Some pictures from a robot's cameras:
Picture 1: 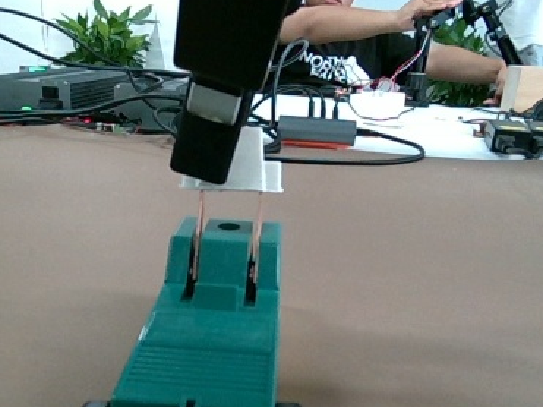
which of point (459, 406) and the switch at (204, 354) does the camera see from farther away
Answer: Point (459, 406) sits farther back.
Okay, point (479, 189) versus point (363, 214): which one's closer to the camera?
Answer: Point (363, 214) is nearer.
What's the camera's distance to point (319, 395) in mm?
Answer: It's 200 mm away.
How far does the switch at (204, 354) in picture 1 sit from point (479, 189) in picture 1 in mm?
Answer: Around 406 mm.
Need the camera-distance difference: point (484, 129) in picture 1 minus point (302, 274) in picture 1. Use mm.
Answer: 582 mm, approximately.
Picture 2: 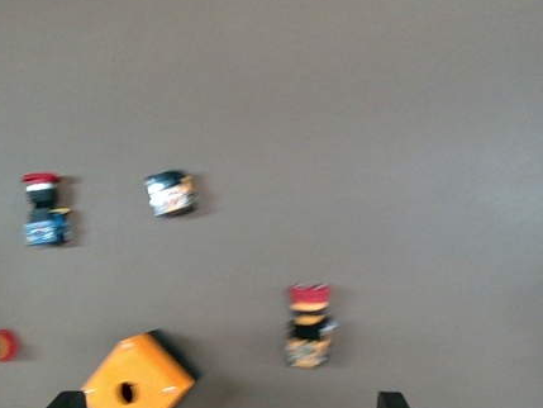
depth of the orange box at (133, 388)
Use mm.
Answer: Around 459 mm.
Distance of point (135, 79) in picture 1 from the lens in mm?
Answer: It's roughly 784 mm from the lens.
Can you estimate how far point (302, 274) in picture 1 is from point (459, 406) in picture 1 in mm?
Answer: Around 121 mm, point to point.
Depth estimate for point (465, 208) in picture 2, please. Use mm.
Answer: It's about 445 mm away.
